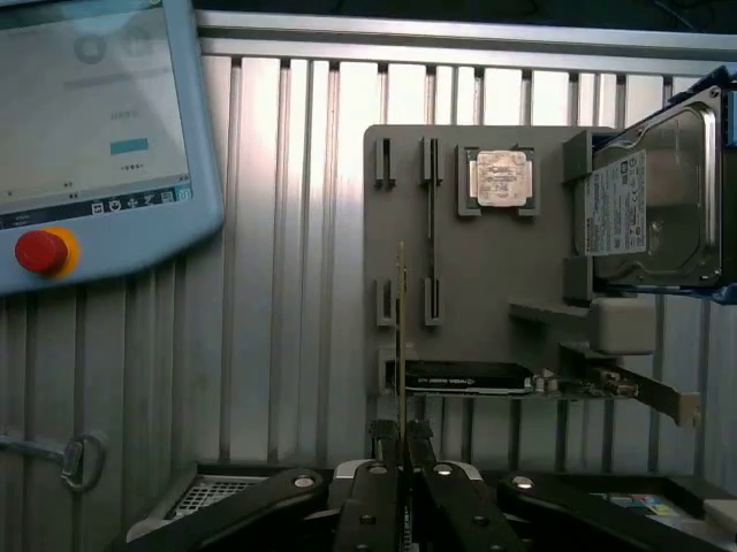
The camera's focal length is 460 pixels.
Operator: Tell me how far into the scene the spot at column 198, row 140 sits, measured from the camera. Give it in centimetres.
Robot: Around 33.1 cm
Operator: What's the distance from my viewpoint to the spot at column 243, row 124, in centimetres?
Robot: Around 36.5 cm
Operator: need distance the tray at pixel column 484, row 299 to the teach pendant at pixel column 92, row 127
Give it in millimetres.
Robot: Around 325 mm
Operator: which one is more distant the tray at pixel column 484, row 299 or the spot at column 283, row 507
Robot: The tray at pixel column 484, row 299
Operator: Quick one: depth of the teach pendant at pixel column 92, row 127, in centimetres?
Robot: Around 33.2 cm
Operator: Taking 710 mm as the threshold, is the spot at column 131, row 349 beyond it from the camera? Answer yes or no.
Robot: No
